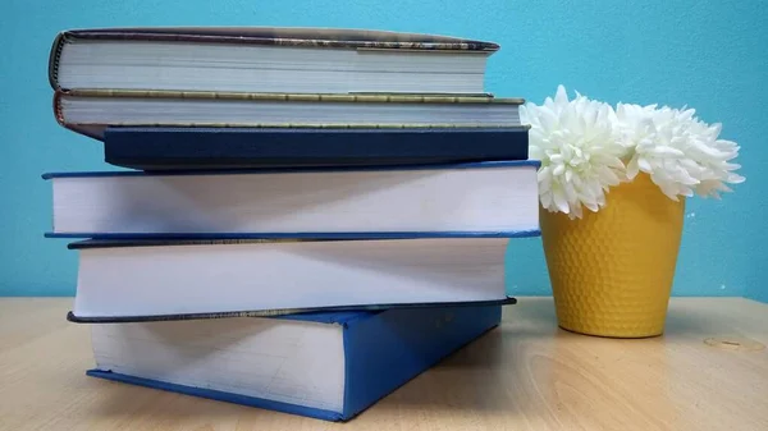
Prompt: Between the yellow flower pot seen at (615,261) and the book seen at (297,202), which is at greater depth?
(a) the yellow flower pot (b) the book
Response: a

Prompt: I need to know which is nearer the camera, the point at (604,36) or the book spine seen at (405,348).
(a) the book spine seen at (405,348) (b) the point at (604,36)
Response: a

Prompt: So how far away from us is the top book seen at (268,62) in this picture?
(a) 16.7 inches (b) 1.6 inches (c) 3.6 inches (d) 7.7 inches
Response: a

Prompt: How far is the book spine seen at (405,348) to the book seen at (297,202)?
(a) 9.5 inches (b) 3.9 inches (c) 2.5 inches (d) 6.1 inches
Response: b

